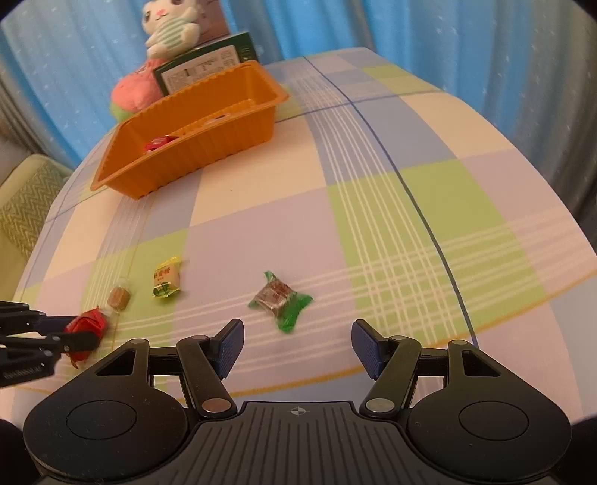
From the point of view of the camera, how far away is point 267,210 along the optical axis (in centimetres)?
26.3

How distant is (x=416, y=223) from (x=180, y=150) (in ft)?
0.886

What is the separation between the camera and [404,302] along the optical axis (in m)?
0.180

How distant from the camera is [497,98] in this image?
0.643 metres

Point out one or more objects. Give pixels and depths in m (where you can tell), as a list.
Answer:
- white rabbit plush [170,20]
- dark green printed box [207,71]: 0.429 m
- green-ended wrapped brown candy [280,298]: 0.186 m

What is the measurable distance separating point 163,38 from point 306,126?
38.0 centimetres

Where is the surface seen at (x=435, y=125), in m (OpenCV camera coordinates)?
(0.173, -0.168, 0.294)

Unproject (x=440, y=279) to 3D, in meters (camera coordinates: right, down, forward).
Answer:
(0.103, 0.015, 0.183)

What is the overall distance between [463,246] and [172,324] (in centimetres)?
24.4

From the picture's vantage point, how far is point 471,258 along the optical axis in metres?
0.185

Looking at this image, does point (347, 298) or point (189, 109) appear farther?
point (189, 109)

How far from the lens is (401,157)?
0.269m

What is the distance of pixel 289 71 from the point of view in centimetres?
51.8

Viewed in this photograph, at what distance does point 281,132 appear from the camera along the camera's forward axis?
34.9 cm

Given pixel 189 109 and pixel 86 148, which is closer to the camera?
pixel 189 109

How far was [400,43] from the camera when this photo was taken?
607 millimetres

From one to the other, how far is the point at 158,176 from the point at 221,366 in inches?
12.14

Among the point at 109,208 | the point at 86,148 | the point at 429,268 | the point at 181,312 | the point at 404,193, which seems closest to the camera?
the point at 429,268
